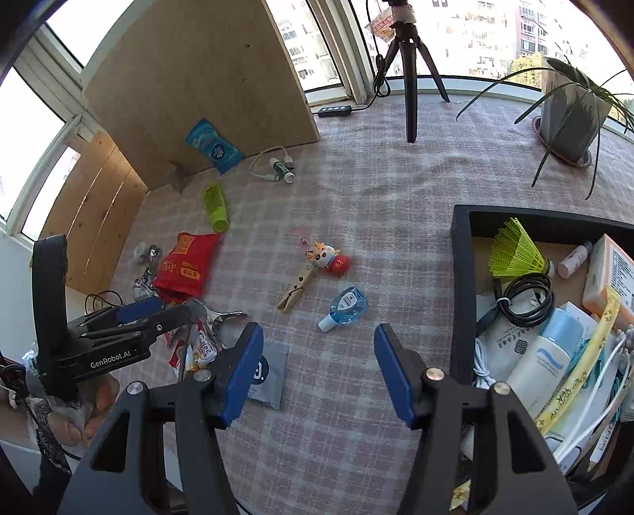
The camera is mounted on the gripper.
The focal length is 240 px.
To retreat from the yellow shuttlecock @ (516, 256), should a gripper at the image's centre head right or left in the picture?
left
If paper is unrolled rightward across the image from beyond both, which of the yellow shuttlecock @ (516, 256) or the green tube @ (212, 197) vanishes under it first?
the green tube
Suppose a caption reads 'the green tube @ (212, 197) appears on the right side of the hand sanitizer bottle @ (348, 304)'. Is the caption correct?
no
